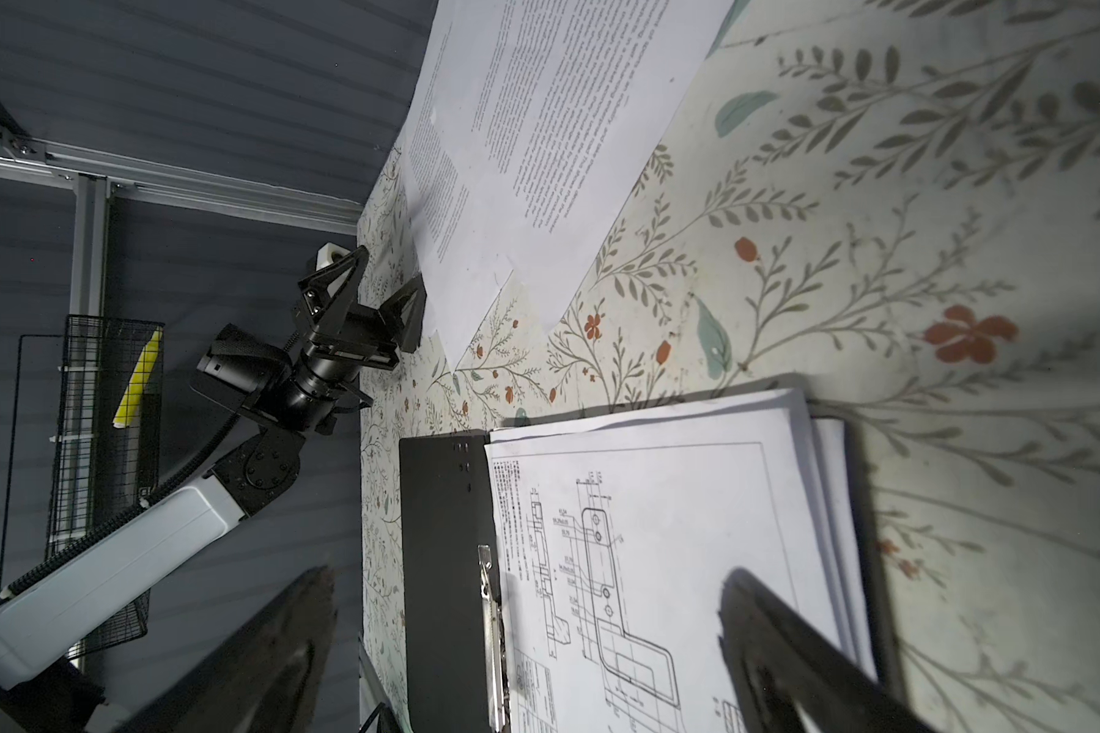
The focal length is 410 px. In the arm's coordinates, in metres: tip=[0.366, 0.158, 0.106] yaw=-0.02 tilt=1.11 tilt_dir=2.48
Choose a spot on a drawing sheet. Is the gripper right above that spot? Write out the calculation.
Drawing sheet: at (632, 513)
Where the gripper would land: (741, 527)
Error right in the image ≈ -0.051 m
Error up in the image ≈ -0.006 m (measured in the arm's xy plane; from this camera angle, the point appears above the landing spot)
Image right, in the arm's axes = (cos(yaw), sin(yaw)) = (cos(-0.02), sin(-0.02)) = (1.000, -0.020)
Image up, in the arm's axes = (-sin(yaw), cos(yaw)) = (0.020, 1.000)
Move = error right × image right + error up × image up = -0.051 × (1.000, -0.020) + (-0.006) × (0.020, 1.000) = (-0.051, -0.005) m
Target = tip + move = (0.366, 0.158) + (-0.051, -0.005) = (0.315, 0.153) m
Distance to move = √((-0.051)² + (-0.005)²) = 0.051 m
Lined up (within 0.02 m)? 0.051 ≥ 0.02, so no
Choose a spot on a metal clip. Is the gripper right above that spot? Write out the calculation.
Metal clip: at (494, 674)
Where the gripper would land: (741, 527)
Error right in the image ≈ -0.165 m
Error up in the image ≈ -0.122 m
Image right, in the arm's axes = (cos(yaw), sin(yaw)) = (cos(-0.02), sin(-0.02)) = (1.000, -0.020)
Image up, in the arm's axes = (-sin(yaw), cos(yaw)) = (0.020, 1.000)
Move = error right × image right + error up × image up = -0.165 × (1.000, -0.020) + (-0.122) × (0.020, 1.000) = (-0.167, -0.119) m
Target = tip + move = (0.366, 0.158) + (-0.167, -0.119) = (0.199, 0.039) m
Distance to move = √((-0.167)² + (-0.119)²) = 0.205 m
Lined up (within 0.02 m)? 0.205 ≥ 0.02, so no
